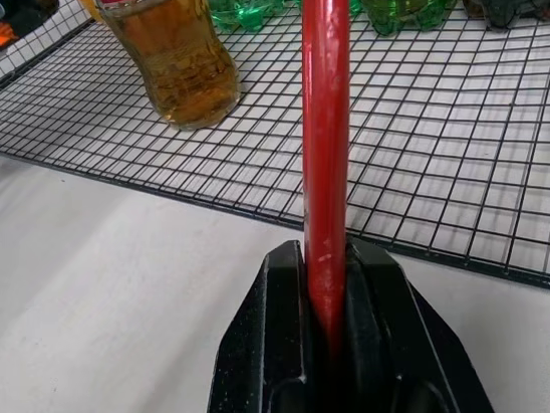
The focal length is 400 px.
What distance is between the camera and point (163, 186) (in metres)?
0.223

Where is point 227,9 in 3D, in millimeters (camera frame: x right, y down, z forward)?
(-37, -152, 311)

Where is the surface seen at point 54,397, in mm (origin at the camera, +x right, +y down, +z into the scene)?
(-85, 74, 152)

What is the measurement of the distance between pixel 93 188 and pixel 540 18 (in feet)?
0.917

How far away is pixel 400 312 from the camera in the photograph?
0.210 feet

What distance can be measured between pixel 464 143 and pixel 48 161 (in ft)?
0.854

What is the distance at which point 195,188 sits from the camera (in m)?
0.214

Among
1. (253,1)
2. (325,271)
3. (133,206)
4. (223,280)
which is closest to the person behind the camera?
(325,271)

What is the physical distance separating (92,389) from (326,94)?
0.477 ft

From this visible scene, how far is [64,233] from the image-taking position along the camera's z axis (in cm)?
21.9

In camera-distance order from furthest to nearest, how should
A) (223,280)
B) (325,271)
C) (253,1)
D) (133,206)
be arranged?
(253,1)
(133,206)
(223,280)
(325,271)

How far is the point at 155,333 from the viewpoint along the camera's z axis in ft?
0.523

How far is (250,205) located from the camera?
19.3 centimetres

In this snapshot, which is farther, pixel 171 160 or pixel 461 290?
pixel 171 160

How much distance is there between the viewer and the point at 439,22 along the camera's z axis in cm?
25.3

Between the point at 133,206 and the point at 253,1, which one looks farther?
the point at 253,1

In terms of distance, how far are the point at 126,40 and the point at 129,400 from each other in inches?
6.99

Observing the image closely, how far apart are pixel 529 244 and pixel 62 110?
0.332m

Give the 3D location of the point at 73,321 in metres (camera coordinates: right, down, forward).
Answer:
(-0.089, 0.051, 0.176)

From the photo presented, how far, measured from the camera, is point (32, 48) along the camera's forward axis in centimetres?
42.4

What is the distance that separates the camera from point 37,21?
0.633ft

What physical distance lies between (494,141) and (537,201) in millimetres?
39

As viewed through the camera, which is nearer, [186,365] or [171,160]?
[186,365]
